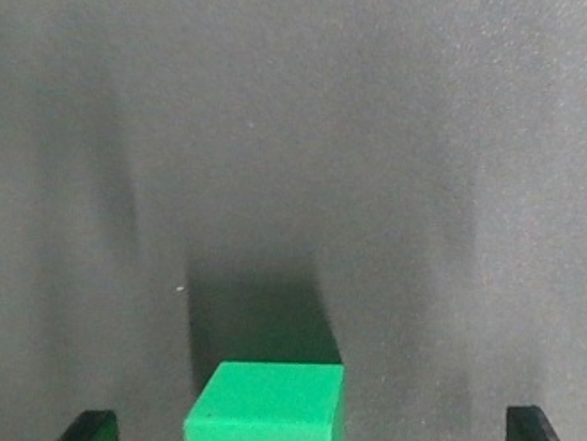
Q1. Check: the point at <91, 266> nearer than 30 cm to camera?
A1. yes

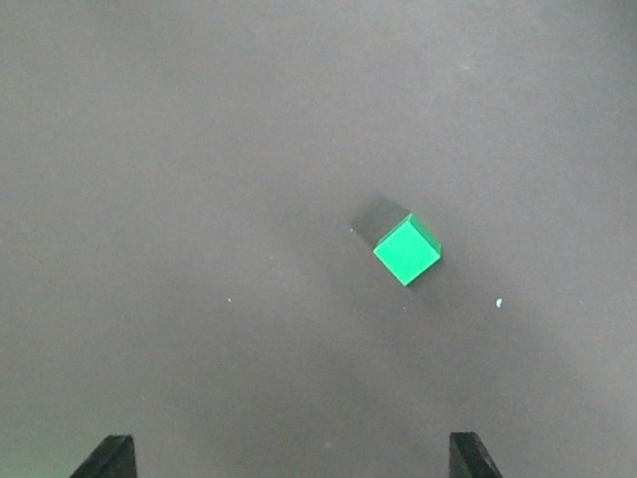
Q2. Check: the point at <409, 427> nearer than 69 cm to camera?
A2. yes

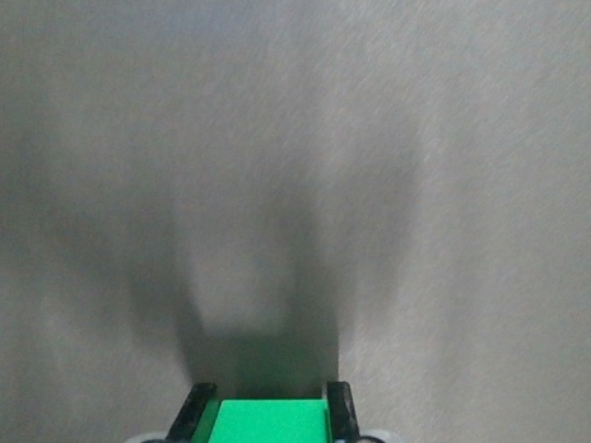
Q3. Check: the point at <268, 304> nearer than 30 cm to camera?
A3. yes

